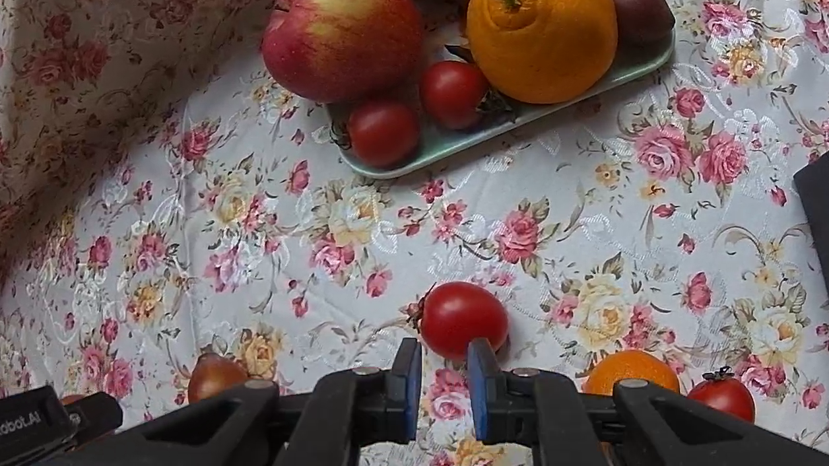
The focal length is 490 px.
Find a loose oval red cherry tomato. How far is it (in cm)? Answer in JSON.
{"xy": [462, 317], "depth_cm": 19.3}
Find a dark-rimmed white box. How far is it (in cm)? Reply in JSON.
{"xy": [828, 219], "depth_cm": 17.0}
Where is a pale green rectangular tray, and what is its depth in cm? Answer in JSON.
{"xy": [452, 139], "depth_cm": 23.4}
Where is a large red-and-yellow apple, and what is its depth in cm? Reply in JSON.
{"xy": [340, 28], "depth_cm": 18.6}
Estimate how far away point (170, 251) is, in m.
0.259
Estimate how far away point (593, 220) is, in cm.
21.5
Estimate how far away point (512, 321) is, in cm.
21.3
